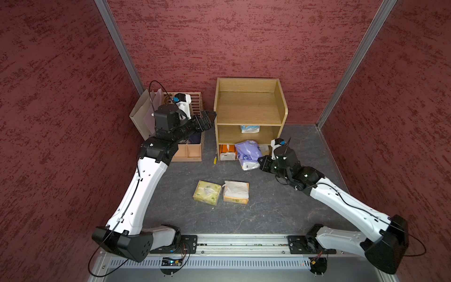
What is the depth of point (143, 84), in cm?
102.7
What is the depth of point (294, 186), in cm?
54.0
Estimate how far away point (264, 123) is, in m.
0.800
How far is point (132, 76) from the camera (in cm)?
95.5
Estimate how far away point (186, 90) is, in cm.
105.5
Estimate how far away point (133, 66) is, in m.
0.929
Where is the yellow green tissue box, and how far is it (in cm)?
(204, 190), 85.6 cm
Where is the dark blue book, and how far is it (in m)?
(196, 140), 1.041 m
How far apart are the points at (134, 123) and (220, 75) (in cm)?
52.8
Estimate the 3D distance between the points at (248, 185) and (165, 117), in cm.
58.9
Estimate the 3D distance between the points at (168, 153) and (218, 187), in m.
0.477
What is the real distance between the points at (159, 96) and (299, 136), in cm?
92.0
